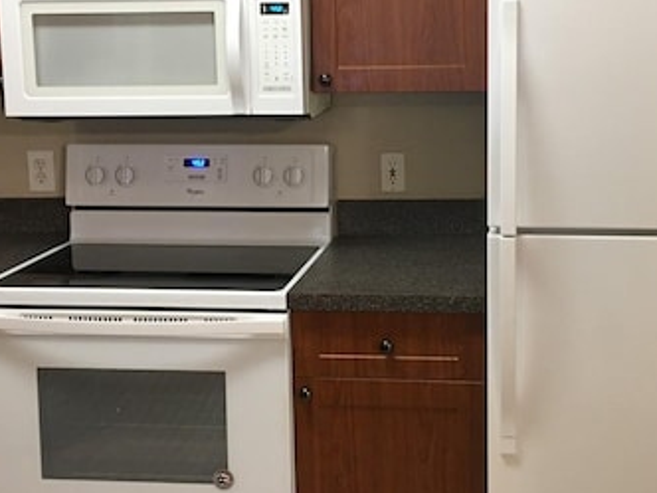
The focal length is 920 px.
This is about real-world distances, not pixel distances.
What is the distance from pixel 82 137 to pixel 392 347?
118 centimetres

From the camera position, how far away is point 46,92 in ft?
7.54

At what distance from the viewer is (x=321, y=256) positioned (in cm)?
238

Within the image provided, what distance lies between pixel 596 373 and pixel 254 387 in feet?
2.47

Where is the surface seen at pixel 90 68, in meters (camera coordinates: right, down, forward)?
(-0.58, -0.44, 2.29)

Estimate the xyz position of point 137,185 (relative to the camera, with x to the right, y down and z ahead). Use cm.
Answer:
(-53, -17, 260)

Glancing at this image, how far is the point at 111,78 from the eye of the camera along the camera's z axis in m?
2.29

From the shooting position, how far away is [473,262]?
2265mm

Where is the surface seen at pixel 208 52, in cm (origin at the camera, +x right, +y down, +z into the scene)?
(-29, -47, 223)

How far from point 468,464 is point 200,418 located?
611 mm

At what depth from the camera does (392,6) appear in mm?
2194

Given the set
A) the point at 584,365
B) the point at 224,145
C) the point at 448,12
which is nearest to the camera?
the point at 584,365

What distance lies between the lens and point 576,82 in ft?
5.49

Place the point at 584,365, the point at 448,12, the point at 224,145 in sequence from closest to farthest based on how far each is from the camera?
the point at 584,365 → the point at 448,12 → the point at 224,145

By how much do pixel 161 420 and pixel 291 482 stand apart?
33 cm

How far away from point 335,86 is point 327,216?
407 mm

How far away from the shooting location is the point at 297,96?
2.18 meters

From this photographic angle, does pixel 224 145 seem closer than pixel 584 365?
No

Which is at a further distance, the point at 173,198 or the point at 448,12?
the point at 173,198

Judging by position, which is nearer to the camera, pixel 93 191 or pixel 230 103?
pixel 230 103

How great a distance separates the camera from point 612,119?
1.68 metres

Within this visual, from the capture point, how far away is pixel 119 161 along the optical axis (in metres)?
2.60

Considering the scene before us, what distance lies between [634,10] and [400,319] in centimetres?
82
